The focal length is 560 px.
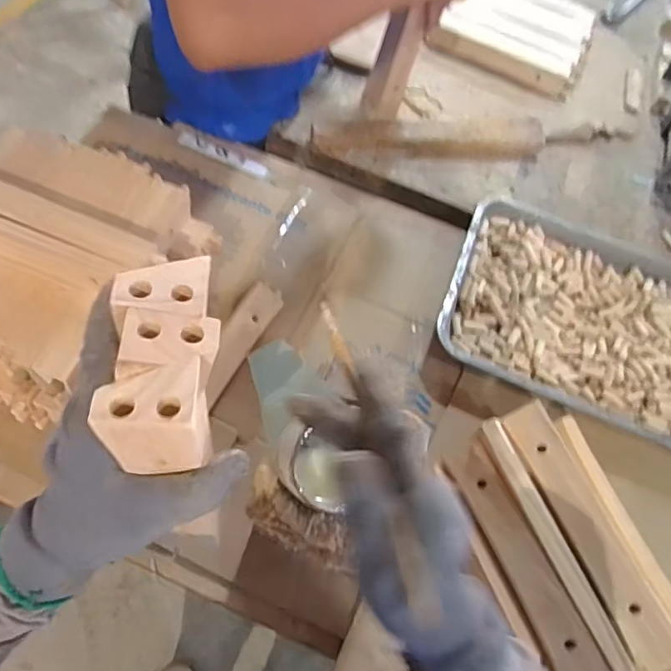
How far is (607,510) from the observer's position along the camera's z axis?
1.855ft

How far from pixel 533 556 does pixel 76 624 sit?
3.353 ft

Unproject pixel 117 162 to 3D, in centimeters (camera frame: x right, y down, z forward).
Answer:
(-24.0, -18.7, 60.5)

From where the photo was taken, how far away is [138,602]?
1.179 meters

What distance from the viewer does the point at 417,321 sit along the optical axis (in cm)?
74.7

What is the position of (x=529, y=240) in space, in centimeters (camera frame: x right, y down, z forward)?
(27.2, -13.3, 83.2)

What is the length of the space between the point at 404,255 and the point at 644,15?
0.966 metres

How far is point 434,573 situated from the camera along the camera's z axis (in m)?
0.260

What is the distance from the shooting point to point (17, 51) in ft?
6.847

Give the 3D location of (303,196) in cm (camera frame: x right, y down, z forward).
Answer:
(-5.1, -20.1, 83.3)

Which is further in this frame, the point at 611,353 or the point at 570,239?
the point at 570,239

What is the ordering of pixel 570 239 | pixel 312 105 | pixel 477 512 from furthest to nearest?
pixel 312 105
pixel 570 239
pixel 477 512

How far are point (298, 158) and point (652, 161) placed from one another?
1.998 feet

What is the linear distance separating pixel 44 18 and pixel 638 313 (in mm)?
2493

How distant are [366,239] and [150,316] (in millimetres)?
598

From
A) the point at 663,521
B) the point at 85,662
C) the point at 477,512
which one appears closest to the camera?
the point at 477,512

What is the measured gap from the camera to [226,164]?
843mm

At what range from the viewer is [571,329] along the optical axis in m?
0.779

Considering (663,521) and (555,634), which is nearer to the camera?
(555,634)

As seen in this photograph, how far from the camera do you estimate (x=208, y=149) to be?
0.850 meters

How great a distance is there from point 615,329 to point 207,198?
590 millimetres

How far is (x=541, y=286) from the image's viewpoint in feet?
2.643

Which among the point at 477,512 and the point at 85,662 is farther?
the point at 85,662
